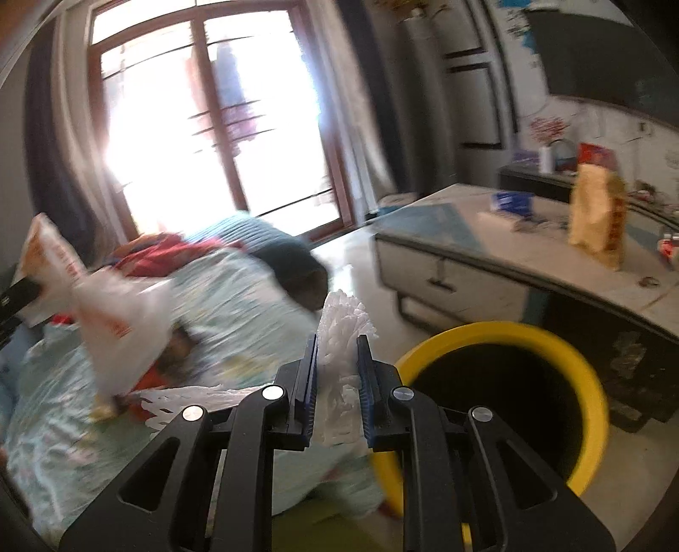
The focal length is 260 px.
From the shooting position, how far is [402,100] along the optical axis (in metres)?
1.755

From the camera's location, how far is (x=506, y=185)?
144.8cm

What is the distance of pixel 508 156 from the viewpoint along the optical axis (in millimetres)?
1663

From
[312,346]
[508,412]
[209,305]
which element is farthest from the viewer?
[209,305]

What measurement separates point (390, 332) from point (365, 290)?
1.260ft

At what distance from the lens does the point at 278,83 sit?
1.524 meters

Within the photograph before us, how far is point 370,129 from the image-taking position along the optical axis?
5.379 feet

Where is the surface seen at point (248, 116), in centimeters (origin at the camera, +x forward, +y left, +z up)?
(153.0, 63.8, 116.5)

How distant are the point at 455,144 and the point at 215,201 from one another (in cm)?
196.7

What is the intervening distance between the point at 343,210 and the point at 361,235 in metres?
0.292

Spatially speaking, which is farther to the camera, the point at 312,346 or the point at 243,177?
the point at 243,177

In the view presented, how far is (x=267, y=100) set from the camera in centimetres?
154.8

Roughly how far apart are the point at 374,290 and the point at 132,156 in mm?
1772

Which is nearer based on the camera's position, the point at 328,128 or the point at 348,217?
the point at 328,128

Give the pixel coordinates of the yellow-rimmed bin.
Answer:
[594,381]

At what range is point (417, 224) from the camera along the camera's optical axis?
0.864 meters

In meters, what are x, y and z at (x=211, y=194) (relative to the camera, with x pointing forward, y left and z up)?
(1.593, 0.881, 0.587)

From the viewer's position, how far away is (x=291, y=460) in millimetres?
169
